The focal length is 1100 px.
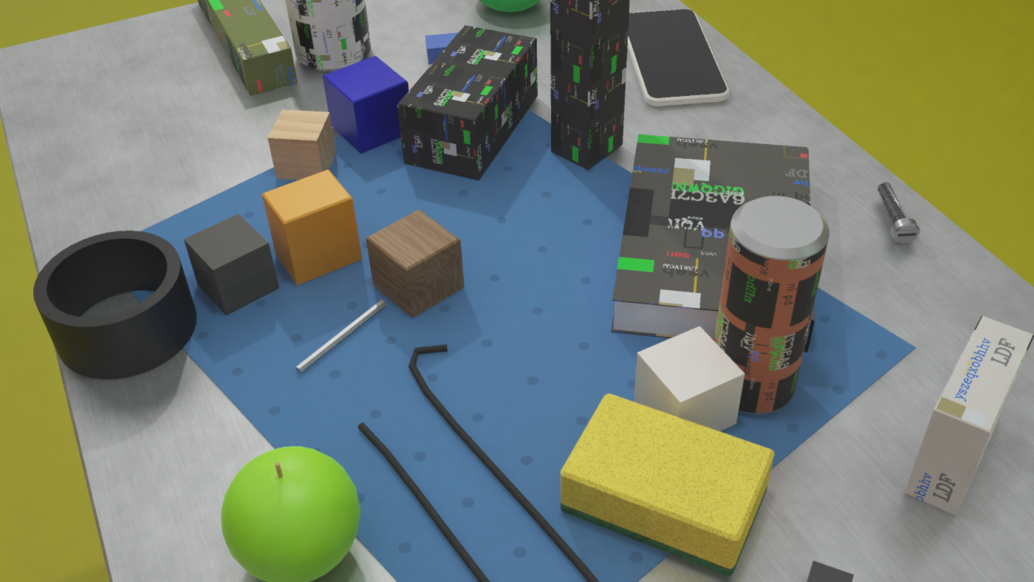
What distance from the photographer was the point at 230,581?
1.960 ft

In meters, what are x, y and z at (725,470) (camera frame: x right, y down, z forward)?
(0.114, 0.098, 0.598)

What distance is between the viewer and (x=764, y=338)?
62.4cm

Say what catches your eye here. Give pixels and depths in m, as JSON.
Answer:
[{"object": "phone", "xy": [673, 59], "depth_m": 0.962}]

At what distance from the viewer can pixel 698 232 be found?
755 millimetres

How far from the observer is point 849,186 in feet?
2.747

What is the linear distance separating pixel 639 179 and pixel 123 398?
15.16 inches

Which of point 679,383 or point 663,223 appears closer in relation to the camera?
point 679,383

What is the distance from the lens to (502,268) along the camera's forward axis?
777 mm

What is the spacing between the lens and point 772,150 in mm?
822

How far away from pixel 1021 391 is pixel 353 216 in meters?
0.449

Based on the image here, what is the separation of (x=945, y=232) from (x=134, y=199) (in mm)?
610

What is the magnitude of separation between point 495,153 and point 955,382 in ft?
1.345

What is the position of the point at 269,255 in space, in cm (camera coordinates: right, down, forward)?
(-16.9, -2.4, 74.5)

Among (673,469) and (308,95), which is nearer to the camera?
(673,469)

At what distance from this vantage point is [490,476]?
0.644 metres

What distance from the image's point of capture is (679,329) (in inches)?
28.29

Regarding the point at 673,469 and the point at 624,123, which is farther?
the point at 624,123
